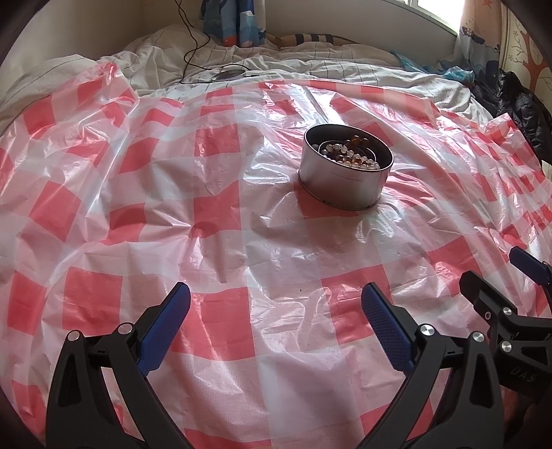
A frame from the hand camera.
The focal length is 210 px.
further back: the surface at <251, 396> or the red-checked plastic sheet near <221, 242> = red-checked plastic sheet near <221, 242>
the surface at <104, 254> distance from viewpoint (millimeters) = 139
the round metal tin near <345, 173> distance from viewpoint (millimeters) = 173
viewer distance to the surface at <216, 382> (millimeters) = 96
closer one (the surface at <130, 112>, the surface at <312, 76>) = surface at <130, 112>
camera range to the surface at <314, 354> (millimeters) = 117
distance from camera to the surface at <113, 249> (millimeters) = 145
distance from the surface at <251, 396> to the round metal tin near <345, 173> (millimeters) = 180
